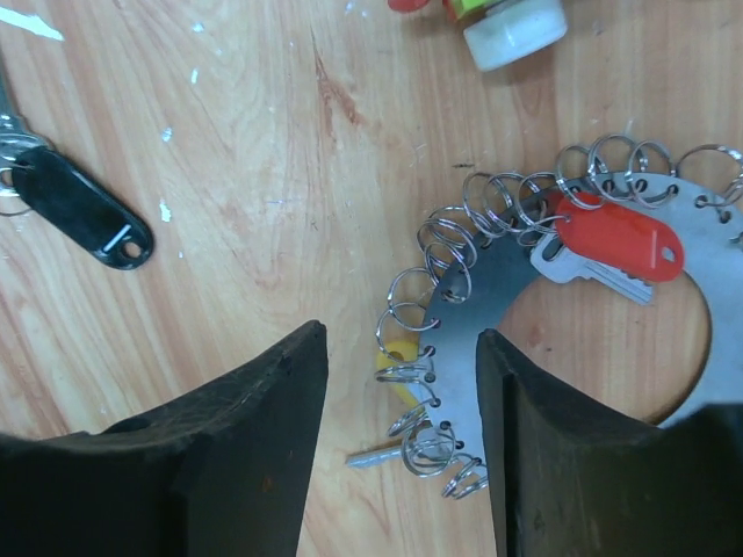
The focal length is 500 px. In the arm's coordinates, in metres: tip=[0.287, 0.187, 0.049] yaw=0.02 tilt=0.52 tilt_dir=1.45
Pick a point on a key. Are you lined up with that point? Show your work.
Key: pixel (563, 266)
Where the gripper would land: (397, 289)
Offset right in the image ~ 0.057 m
Offset up in the image ~ 0.011 m
Image right, in the arm's axes = (cos(yaw), sin(yaw)) = (cos(0.02), sin(0.02)) = (1.000, 0.020)
Image up, in the arm's axes = (-sin(yaw), cos(yaw)) = (-0.020, 1.000)
Move = offset right * image right + offset up * image up = 0.057 * (1.000, 0.020) + 0.011 * (-0.020, 1.000) = (0.057, 0.012) m
Target = tip + move = (0.287, 0.187) + (0.057, 0.012) = (0.344, 0.199) m
Distance to move = sqrt(0.057**2 + 0.012**2) = 0.058 m
Lined up (within 0.02 m)? 0.058 >= 0.02, so no
